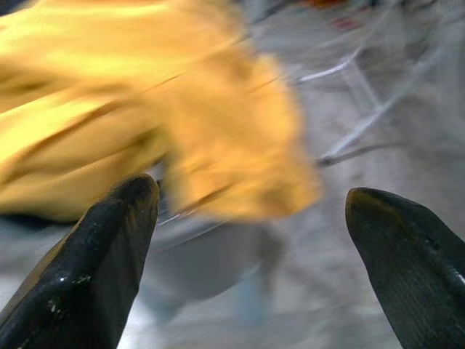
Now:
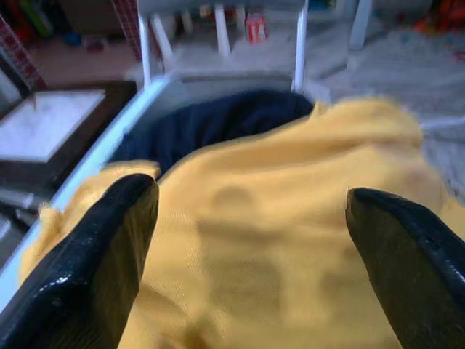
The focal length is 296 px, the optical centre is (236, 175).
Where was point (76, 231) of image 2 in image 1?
on the gripper
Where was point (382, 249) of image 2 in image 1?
on the gripper
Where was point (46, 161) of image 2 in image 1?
out of view
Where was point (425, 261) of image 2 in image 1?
on the gripper
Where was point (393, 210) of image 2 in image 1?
on the gripper
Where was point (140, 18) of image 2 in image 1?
out of view
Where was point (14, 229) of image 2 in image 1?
out of view
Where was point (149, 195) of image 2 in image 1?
on the gripper
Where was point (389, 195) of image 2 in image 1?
on the gripper
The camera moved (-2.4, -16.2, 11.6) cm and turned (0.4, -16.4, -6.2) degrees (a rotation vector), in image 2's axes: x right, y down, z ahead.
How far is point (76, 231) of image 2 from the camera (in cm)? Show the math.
Same point in image 1: it moves with the camera, so can't triangulate
Depth by eye ≈ 6.7 cm
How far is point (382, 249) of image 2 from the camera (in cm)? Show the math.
Same point in image 1: it moves with the camera, so can't triangulate
Depth by eye ≈ 8.2 cm
